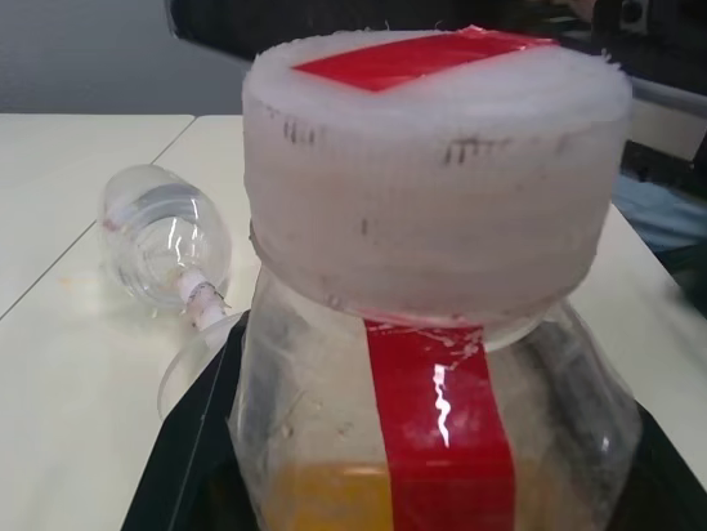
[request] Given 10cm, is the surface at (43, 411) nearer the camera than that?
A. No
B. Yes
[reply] A
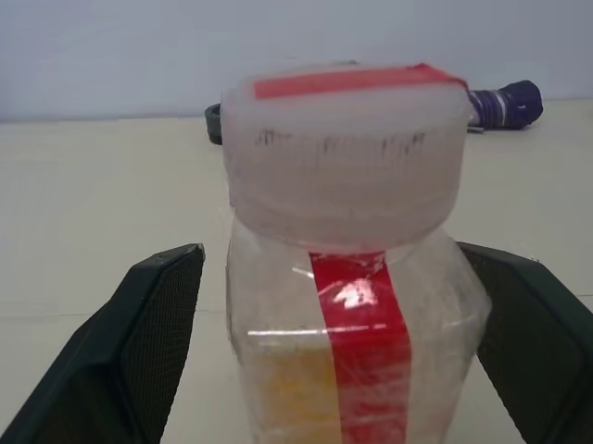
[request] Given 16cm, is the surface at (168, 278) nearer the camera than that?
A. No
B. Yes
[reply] B
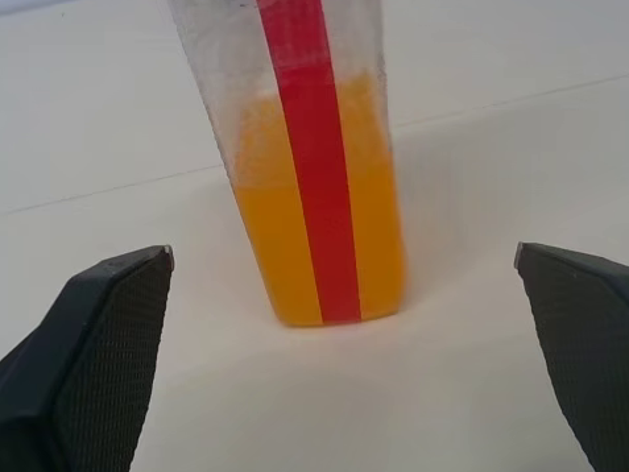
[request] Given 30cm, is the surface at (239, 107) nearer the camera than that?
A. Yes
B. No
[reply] A
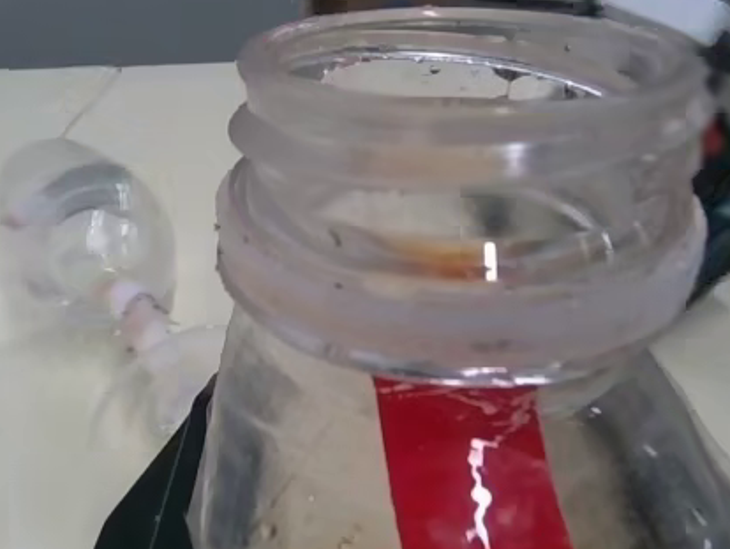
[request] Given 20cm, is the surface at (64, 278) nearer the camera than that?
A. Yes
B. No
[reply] B
